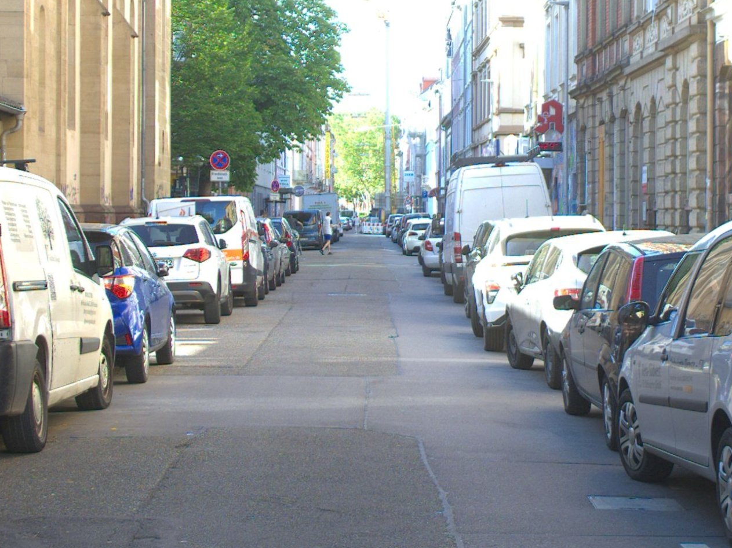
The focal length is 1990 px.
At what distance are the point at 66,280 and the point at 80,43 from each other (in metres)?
28.5

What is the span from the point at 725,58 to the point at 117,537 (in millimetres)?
23532

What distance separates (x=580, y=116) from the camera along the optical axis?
178 feet

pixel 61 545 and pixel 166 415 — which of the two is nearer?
pixel 61 545

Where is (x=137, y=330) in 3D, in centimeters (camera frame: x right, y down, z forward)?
(-208, 51, 1813)

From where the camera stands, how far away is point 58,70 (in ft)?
131

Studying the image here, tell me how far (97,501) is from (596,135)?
134ft

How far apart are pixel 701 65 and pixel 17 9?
12.7 meters

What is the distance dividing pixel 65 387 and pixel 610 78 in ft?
119

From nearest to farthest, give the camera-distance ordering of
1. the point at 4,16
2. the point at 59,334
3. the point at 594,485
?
the point at 594,485 < the point at 59,334 < the point at 4,16

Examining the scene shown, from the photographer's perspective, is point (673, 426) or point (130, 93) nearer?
point (673, 426)

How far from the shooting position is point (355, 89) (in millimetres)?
78236

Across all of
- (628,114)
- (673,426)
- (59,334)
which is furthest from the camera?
(628,114)

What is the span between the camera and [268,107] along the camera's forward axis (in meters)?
75.1

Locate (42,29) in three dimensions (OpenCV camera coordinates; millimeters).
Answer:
(-6049, -4543, 37106)

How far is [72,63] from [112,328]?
26.3 m

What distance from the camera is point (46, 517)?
10.5 meters

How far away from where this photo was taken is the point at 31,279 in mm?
12744

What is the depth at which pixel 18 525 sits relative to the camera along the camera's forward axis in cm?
1027

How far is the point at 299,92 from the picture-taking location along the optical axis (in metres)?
77.3

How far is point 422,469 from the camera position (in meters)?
12.9

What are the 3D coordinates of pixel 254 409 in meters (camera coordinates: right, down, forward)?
(-0.93, 1.13, 16.63)
